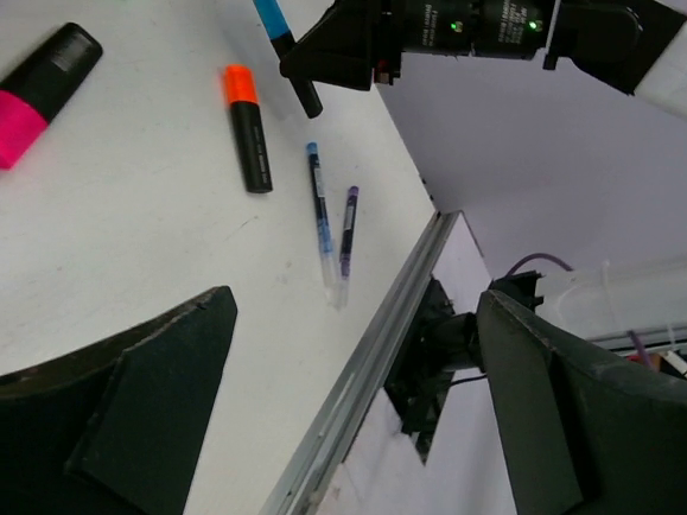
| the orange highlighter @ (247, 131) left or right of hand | left |
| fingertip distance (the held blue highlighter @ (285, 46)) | 29.2cm |
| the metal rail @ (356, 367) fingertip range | 29.7cm |
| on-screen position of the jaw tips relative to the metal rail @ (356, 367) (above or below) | above |
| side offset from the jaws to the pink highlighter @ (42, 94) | 16.7cm left |
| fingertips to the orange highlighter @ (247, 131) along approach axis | 22.3cm |
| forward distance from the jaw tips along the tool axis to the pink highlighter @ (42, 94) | 13.0cm |
